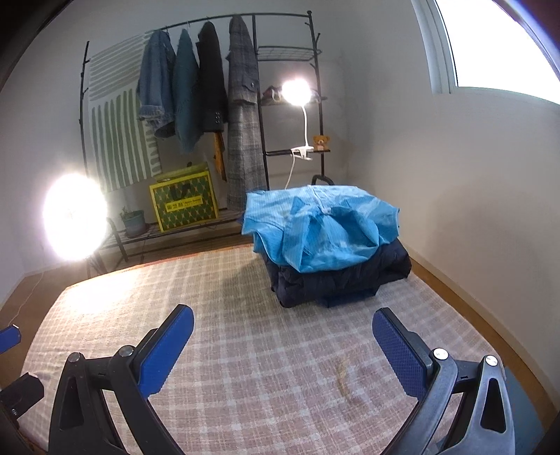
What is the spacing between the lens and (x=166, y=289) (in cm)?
49.3

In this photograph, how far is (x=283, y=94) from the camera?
788mm

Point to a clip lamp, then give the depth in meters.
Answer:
(296, 92), 0.771 meters

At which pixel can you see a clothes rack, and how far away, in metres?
(256, 70), 0.737 metres

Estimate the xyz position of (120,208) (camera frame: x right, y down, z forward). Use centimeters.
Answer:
(-102.0, -21.6, 108.5)

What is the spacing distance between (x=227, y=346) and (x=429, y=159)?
3.664 feet

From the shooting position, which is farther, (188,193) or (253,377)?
(188,193)

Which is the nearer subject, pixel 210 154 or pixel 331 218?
pixel 331 218

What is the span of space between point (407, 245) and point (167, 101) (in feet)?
4.722

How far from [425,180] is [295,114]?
37.76 inches

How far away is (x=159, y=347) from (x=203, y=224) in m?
1.119

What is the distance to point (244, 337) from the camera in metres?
0.356

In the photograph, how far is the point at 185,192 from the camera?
1.015 meters

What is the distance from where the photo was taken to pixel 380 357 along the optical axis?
0.944 ft

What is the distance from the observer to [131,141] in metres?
0.868

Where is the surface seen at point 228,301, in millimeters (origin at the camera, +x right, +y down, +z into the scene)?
(-115, 127, 446)

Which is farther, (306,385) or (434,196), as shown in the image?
(434,196)

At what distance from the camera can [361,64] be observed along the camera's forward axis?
3.404ft

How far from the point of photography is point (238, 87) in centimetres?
70.5
